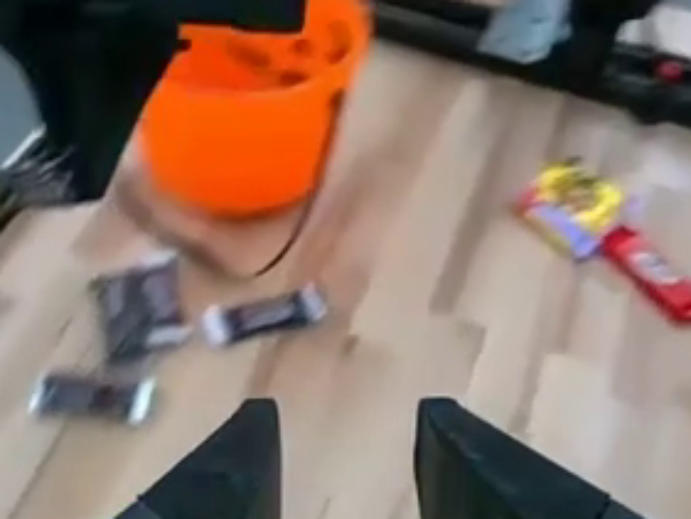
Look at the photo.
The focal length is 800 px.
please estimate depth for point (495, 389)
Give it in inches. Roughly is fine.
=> 21 inches
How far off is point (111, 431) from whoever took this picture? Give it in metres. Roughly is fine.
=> 0.49 metres
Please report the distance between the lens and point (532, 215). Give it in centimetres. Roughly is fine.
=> 64 centimetres
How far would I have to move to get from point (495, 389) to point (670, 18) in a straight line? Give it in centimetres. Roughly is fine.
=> 48 centimetres
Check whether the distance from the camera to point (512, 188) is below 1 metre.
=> yes
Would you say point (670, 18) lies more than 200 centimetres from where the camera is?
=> no
